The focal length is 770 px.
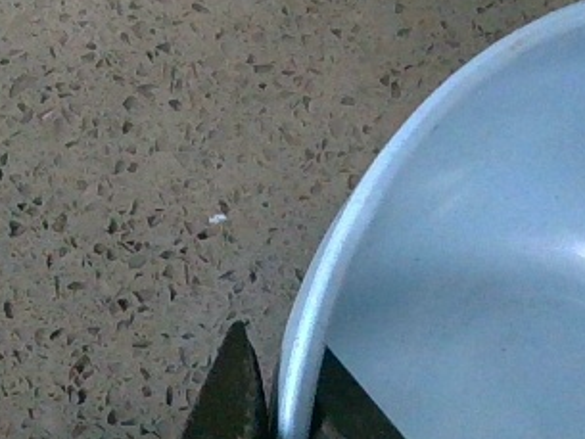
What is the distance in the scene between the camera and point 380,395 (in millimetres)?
130

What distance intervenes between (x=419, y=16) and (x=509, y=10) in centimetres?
2.2

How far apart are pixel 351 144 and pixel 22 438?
83 mm

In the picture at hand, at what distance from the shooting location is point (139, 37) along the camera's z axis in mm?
150

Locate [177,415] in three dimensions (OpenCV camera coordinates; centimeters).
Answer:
(-2.1, 3.5, 13.5)

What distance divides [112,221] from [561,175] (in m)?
0.078

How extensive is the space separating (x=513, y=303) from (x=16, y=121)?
9.6cm

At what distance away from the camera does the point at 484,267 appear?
13.4cm

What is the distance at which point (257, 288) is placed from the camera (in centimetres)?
14.5

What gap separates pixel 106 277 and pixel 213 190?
26 mm

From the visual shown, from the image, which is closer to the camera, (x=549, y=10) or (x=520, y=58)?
(x=520, y=58)

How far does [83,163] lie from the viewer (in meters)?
0.141

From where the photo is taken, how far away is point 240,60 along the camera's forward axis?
0.508ft

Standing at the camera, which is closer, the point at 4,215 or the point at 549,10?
the point at 4,215

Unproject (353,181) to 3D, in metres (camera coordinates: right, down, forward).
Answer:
(0.012, -0.008, 0.155)

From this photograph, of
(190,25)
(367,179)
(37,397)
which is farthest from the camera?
(190,25)

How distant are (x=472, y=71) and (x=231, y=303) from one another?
0.225 ft

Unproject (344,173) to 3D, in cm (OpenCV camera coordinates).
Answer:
(1.0, -0.9, 15.4)

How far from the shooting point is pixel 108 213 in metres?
0.140

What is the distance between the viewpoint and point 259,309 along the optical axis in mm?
143

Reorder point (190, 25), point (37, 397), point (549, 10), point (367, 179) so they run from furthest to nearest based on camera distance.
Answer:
point (549, 10)
point (190, 25)
point (37, 397)
point (367, 179)

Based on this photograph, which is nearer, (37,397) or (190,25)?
(37,397)

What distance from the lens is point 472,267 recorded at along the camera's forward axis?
13.3 cm
